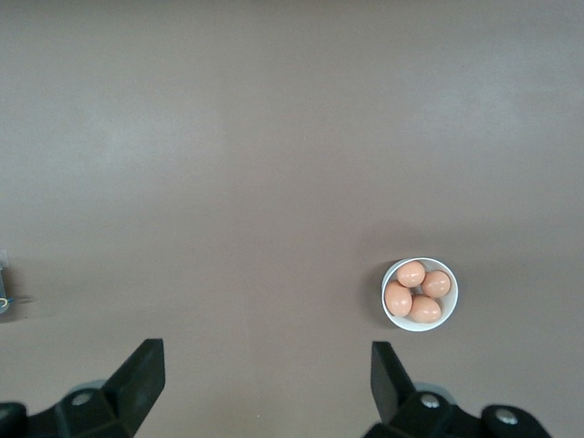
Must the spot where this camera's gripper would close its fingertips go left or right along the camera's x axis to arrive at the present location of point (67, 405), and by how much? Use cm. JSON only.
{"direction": "left", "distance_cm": 5.5}

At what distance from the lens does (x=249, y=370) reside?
0.60m

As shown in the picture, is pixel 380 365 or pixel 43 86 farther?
pixel 43 86

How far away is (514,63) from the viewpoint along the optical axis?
53.7 centimetres

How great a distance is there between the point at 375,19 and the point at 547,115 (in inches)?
12.13

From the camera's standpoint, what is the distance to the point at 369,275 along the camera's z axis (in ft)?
1.91

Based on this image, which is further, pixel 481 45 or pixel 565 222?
pixel 565 222

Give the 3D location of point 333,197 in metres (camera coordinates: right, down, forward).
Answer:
(0.062, -0.036, 0.563)

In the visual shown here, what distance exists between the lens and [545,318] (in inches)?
23.49

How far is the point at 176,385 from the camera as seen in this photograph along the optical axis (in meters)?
0.60

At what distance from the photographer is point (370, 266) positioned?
0.58m

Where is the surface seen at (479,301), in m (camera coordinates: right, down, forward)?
(0.312, 0.137, 0.591)

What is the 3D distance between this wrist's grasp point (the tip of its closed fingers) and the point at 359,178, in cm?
43.1

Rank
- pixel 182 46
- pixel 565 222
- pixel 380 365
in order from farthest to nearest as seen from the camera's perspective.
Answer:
pixel 565 222
pixel 182 46
pixel 380 365

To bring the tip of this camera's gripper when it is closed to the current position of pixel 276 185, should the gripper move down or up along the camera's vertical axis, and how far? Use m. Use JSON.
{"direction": "up", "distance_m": 0.115}

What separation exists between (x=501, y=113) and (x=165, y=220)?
21.90 inches

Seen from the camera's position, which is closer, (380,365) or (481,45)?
(380,365)

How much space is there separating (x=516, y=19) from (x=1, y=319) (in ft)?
3.12

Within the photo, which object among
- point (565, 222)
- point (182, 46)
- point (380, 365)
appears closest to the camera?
point (380, 365)

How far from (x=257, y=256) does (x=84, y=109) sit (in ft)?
1.15

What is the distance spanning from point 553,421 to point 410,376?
273 millimetres

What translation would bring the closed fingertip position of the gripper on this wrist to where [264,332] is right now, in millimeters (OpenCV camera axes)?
(-40, 129, 430)

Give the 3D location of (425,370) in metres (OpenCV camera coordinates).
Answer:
(0.227, 0.260, 0.607)

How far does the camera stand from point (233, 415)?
614mm

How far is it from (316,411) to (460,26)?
67.1 centimetres

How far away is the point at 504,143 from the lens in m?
0.55

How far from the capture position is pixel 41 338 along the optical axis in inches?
23.18
